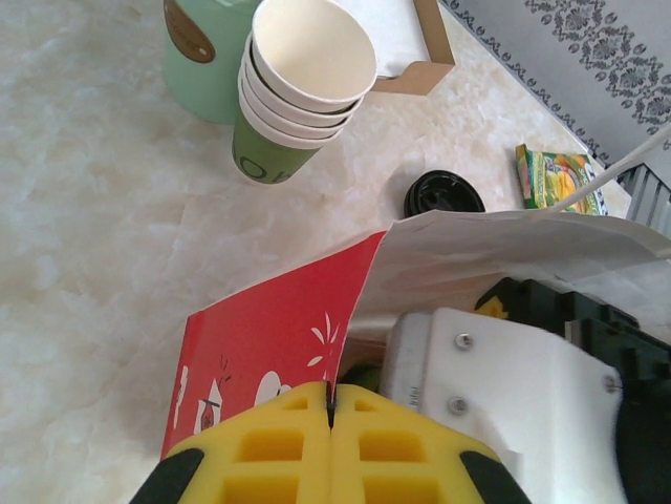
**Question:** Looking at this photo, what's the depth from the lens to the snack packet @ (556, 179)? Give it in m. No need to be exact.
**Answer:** 0.53 metres from the camera.

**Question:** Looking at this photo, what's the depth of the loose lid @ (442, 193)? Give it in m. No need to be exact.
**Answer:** 0.46 metres from the camera.

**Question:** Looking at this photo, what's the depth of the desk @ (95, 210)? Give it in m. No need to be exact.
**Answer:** 0.34 metres from the camera.

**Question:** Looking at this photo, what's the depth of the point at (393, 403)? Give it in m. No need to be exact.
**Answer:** 0.08 metres from the camera.

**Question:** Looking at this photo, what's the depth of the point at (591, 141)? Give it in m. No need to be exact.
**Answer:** 0.69 metres from the camera.

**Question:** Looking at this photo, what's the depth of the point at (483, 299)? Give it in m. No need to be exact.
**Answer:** 0.22 metres from the camera.

